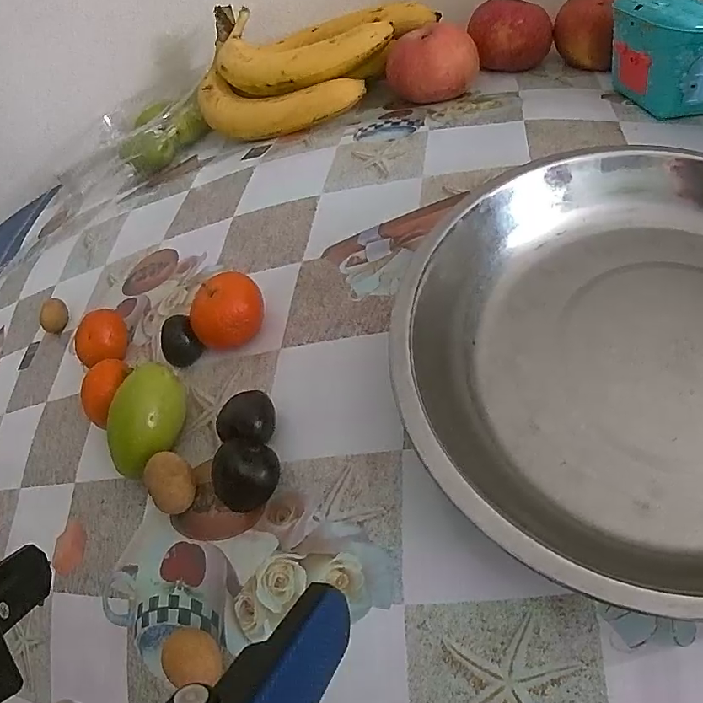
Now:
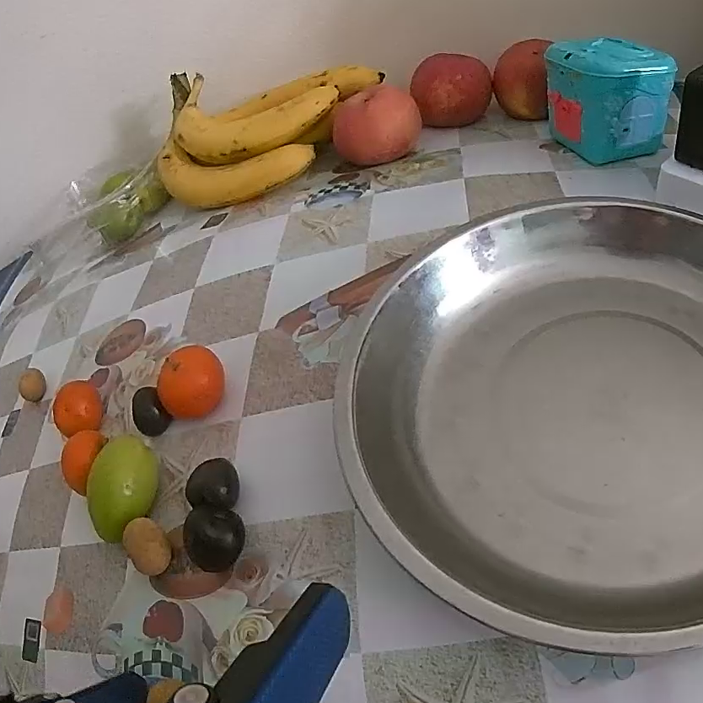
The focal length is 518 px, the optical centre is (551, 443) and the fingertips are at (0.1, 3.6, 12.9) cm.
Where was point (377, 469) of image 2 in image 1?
[433, 404]
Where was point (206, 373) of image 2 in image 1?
[245, 301]
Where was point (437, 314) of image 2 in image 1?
[500, 251]
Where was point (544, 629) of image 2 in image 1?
[606, 585]
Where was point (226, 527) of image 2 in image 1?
[260, 462]
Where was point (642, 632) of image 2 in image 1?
out of view
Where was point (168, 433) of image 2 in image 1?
[199, 363]
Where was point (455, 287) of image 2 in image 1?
[520, 224]
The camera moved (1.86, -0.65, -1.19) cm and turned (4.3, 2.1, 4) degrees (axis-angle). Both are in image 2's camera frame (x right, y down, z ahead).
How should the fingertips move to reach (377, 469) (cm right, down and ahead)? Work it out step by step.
In image 1: (433, 404)
Lens distortion: too large to triangulate
Depth by eye ≈ 18.8 cm
Right of the camera ≈ -6.6 cm
Down from the camera ≈ 1.0 cm
From the fingertips = (right, down, depth) - fingertips = (-6.6, 1.0, 18.8) - (0.1, 3.6, 12.9) = (-6.7, -2.6, 5.9) cm
Between the fingers? no
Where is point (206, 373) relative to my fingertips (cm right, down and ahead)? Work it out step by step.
In image 1: (245, 301)
Lens distortion: too large to triangulate
Depth by eye ≈ 21.9 cm
Right of the camera ≈ -17.5 cm
Down from the camera ≈ -3.6 cm
From the fingertips = (right, down, depth) - fingertips = (-17.5, -3.6, 21.9) - (0.1, 3.6, 12.9) = (-17.6, -7.2, 9.0) cm
Between the fingers? no
